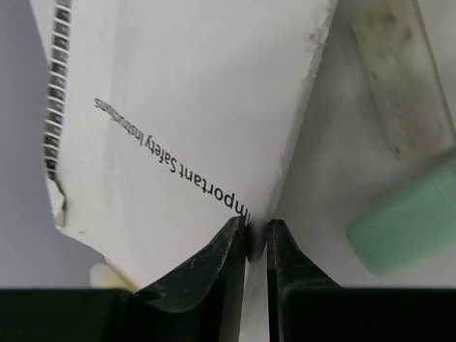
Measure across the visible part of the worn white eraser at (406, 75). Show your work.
Actual span ~ 2.1 cm
Edges: (370, 87), (436, 67)
Span in the image = sqrt((436 - 370)**2 + (87 - 67)**2) = 69 px
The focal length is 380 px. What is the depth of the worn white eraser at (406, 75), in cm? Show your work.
Distance from the camera = focal length * actual span / span in the image = 380 * 2.1 / 69 = 11.6 cm
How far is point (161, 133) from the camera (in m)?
0.20
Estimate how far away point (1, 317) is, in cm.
3.3
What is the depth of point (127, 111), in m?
0.21
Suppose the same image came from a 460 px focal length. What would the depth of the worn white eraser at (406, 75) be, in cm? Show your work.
Distance from the camera = focal length * actual span / span in the image = 460 * 2.1 / 69 = 14.0 cm
